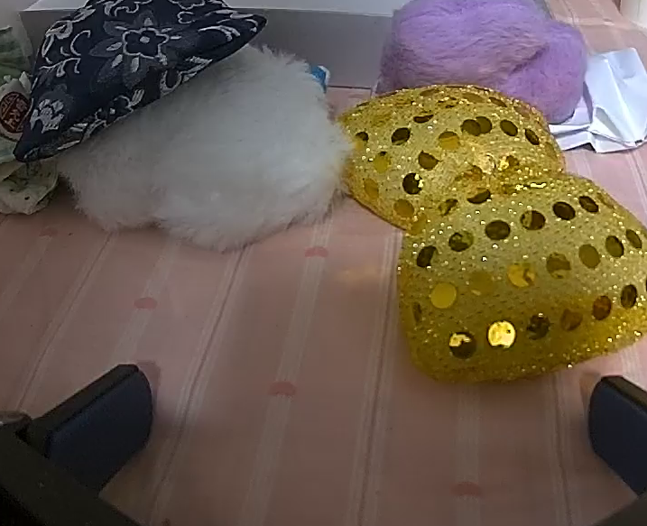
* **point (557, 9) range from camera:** 36 cm
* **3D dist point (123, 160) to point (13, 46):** 7 cm
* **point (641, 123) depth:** 22 cm
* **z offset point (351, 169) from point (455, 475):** 5 cm
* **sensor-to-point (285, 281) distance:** 19 cm
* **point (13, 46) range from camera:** 21 cm
